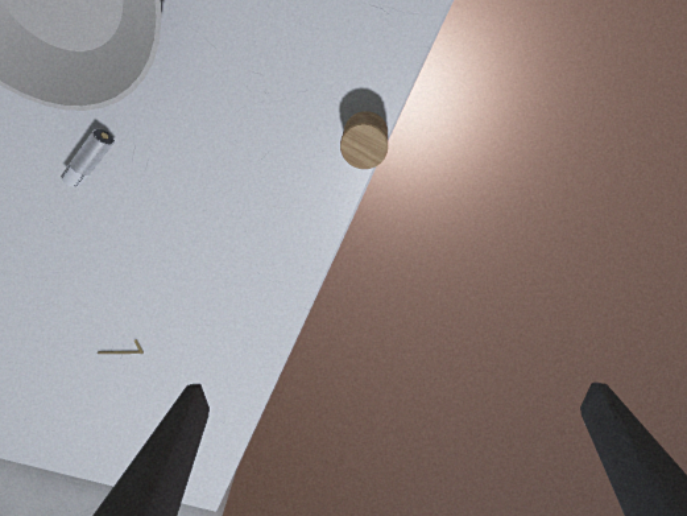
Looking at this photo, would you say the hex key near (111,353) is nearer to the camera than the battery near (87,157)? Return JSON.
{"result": false}

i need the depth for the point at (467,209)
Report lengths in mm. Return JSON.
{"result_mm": 1235}

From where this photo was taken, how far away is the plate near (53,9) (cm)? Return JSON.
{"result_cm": 25.9}

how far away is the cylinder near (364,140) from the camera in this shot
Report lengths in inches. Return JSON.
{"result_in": 10.3}

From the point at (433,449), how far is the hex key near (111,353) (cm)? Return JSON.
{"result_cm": 182.8}

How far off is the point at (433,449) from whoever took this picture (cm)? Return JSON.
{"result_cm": 196.0}

